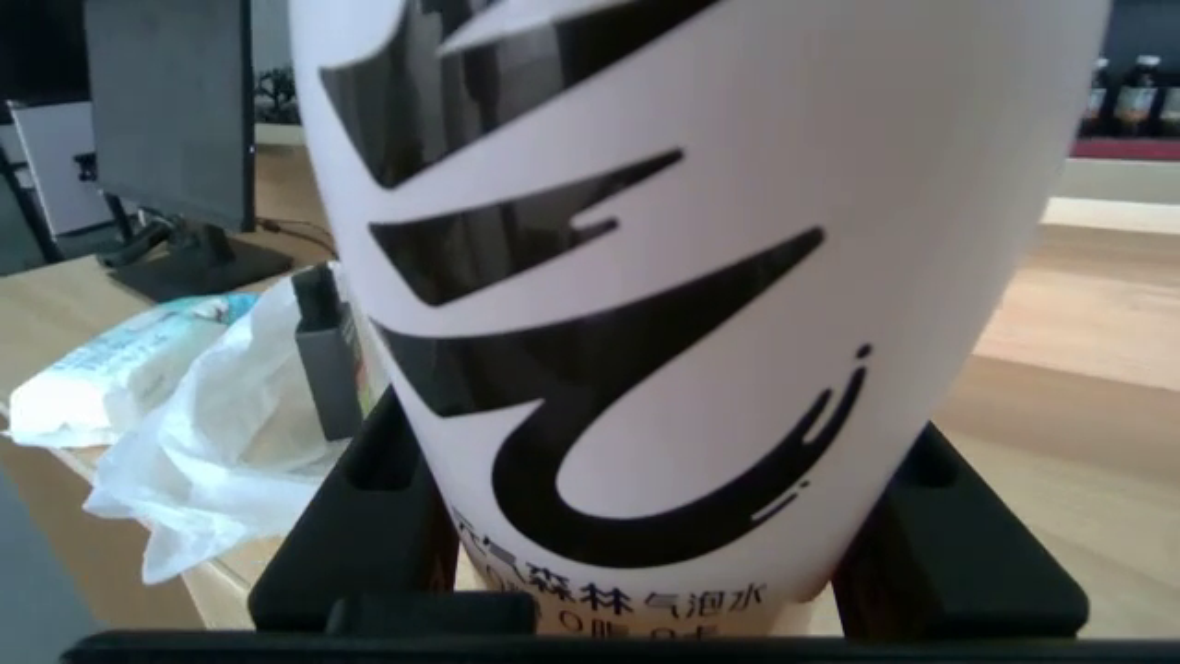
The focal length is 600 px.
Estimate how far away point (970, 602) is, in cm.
6.6
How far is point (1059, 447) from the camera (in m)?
0.480
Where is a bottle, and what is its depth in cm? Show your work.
Position in the image: (325, 332)
Edge pixels: (301, 360), (358, 345)
Size in pixels = sqrt((358 - 301)^2 + (360 - 345)^2) = 59 px
Actual size ≈ 3.9 cm
Depth = focal length * actual size / size in pixels = 600 * 3.9 / 59 = 39.7 cm
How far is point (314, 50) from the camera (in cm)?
5.0
